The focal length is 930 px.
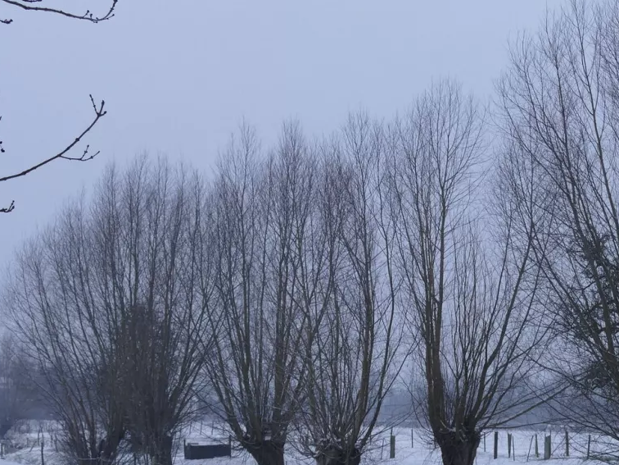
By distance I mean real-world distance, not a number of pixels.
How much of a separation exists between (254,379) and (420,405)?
6.79m

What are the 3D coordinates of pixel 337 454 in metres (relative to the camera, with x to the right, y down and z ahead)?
(0.70, 5.59, 23.19)

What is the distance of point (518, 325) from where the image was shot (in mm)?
21342

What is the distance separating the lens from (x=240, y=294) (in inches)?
1138

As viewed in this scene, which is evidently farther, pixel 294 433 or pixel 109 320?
pixel 109 320

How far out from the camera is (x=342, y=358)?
23.6 meters

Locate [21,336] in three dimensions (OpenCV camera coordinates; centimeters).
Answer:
(-1193, 436, 3960)

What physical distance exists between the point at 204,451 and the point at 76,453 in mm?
6073

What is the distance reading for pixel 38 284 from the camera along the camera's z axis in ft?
124

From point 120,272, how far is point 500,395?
17.0 meters

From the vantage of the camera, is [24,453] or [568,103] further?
[24,453]

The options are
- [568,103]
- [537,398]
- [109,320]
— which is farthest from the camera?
[109,320]

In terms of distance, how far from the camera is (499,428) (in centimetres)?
2145

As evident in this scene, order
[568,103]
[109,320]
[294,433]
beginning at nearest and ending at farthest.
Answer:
[568,103] → [294,433] → [109,320]

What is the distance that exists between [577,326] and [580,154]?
9.71 feet

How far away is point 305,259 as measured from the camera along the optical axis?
2601 cm

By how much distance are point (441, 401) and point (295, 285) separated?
6.25 metres

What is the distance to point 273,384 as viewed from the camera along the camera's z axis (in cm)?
2700

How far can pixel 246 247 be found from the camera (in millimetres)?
28747

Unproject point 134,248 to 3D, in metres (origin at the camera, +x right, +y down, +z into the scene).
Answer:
(-6.21, 0.59, 33.94)

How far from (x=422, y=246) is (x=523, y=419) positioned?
6309mm

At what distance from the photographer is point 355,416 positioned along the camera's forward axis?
75.1 feet
